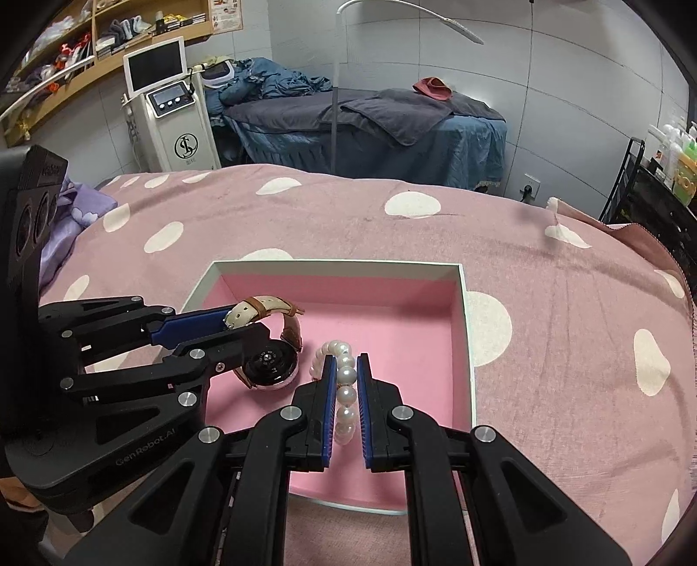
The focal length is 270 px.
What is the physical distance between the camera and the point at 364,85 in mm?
1319

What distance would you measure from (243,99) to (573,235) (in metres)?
1.888

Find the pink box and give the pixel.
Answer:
(460, 314)

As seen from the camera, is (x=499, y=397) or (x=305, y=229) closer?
(x=499, y=397)

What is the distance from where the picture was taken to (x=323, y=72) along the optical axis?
1.474 metres

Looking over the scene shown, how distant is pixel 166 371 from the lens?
81mm

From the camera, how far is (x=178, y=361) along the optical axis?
0.293 feet

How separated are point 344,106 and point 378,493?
868 millimetres

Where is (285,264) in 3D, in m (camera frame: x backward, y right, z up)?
(-0.196, -0.047, 0.021)

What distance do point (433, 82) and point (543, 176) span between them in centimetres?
67.7

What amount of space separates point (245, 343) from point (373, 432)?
8.4 cm

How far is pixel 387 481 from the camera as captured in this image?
0.126m

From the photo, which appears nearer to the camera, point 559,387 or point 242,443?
point 242,443

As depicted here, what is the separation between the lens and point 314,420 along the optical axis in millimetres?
78

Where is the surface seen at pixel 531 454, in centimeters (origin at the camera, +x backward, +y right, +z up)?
(-11.4, 11.4, -10.1)

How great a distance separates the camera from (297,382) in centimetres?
17.9

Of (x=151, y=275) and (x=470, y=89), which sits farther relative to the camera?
(x=470, y=89)

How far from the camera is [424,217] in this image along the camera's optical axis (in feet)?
0.935

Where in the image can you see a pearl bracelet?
(346,392)
